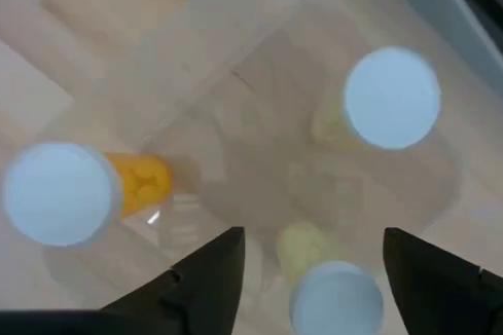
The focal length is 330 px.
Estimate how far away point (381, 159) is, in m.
0.161
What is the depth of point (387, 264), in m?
0.105
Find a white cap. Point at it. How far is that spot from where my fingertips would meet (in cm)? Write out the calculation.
Where the fingertips would meet: pixel (320, 238), depth: about 10.9 cm
White cap: pixel (61, 181), depth: about 8.6 cm
Ahead = object depth - fingertip depth = 8.6 - 10.9 = -2.3 cm
Right of the fingertips: about -7.0 cm
Down from the fingertips: about -1.9 cm
Distance = sqrt(ahead^2 + right^2 + down^2) = sqrt((-2.3)^2 + (-7.0)^2 + (-1.9)^2) = 7.6 cm
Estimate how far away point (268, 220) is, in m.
0.158
